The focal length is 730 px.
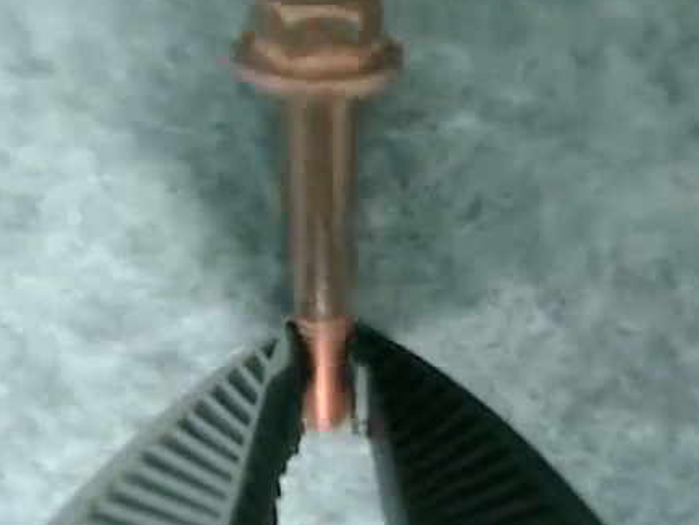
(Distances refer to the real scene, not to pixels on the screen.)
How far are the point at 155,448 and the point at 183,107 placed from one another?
49 mm

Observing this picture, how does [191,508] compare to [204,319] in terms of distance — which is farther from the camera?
[204,319]

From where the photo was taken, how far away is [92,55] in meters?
0.10

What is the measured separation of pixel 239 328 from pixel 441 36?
0.196 ft

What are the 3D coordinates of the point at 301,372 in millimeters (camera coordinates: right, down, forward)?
(-8, 18, 117)

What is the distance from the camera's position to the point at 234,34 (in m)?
0.10

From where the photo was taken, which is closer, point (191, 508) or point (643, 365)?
point (191, 508)

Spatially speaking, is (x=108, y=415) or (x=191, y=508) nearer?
(x=191, y=508)

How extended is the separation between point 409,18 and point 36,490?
11.5cm

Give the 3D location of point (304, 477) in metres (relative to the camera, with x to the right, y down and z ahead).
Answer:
(-0.009, 0.042, 0.142)

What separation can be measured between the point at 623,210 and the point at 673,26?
0.091ft

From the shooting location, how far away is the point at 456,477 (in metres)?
0.09

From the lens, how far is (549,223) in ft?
0.38

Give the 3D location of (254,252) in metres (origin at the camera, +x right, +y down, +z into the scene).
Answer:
(-0.016, -0.002, 0.120)

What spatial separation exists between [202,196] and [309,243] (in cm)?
2.1

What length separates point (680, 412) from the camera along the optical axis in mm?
132

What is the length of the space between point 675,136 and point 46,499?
5.26 inches

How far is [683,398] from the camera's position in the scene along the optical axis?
130 mm

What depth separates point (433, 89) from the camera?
0.343ft

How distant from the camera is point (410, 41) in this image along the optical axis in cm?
10.2

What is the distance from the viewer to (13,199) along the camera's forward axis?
0.12 metres
